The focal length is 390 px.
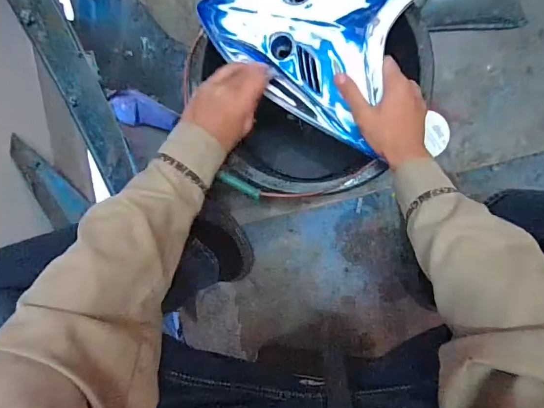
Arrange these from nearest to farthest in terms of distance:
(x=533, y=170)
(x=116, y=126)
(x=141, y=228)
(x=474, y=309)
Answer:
(x=474, y=309) < (x=141, y=228) < (x=116, y=126) < (x=533, y=170)

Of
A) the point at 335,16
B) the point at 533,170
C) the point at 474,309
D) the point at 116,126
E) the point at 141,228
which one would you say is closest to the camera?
the point at 474,309

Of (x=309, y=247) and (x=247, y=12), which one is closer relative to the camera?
(x=247, y=12)

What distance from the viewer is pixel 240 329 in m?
0.820

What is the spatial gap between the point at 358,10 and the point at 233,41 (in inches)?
6.60

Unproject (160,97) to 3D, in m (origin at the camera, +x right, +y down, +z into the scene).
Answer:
(-0.239, -0.225, 0.847)

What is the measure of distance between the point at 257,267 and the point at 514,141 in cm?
57.2

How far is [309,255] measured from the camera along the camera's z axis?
2.671ft

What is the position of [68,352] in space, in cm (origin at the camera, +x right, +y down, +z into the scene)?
(-16.6, 12.2, 31.0)

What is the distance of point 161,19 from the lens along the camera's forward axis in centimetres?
84.7

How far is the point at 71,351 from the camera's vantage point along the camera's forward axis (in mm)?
313

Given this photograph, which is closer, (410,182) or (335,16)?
(410,182)

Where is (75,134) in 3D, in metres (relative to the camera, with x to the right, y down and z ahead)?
(-0.372, -0.129, 0.745)

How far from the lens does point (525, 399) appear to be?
0.889 feet

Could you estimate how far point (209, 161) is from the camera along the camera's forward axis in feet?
1.536

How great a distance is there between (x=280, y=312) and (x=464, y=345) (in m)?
0.520

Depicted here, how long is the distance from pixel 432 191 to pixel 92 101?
0.588 m

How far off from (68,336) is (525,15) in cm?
92.5

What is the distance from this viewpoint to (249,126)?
19.45 inches

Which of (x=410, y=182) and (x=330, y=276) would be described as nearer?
(x=410, y=182)

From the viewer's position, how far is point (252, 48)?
1.742 ft

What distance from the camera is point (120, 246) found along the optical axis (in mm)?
381

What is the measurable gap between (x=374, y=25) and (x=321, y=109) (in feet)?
0.377
